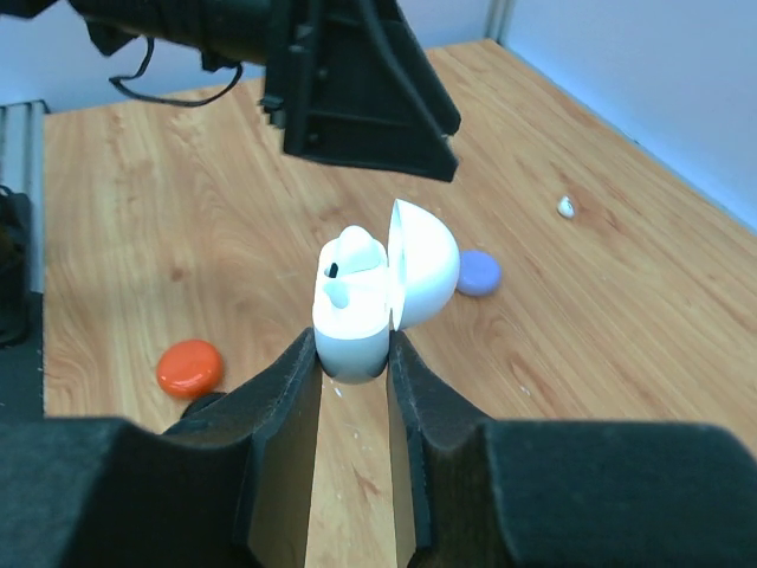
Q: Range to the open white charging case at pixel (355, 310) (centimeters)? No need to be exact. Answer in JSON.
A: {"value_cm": 12}
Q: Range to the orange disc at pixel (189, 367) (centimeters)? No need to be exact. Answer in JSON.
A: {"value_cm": 35}
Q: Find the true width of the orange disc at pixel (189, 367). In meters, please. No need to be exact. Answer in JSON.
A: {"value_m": 0.05}
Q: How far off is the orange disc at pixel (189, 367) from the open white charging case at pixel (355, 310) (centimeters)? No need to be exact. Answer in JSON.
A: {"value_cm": 28}
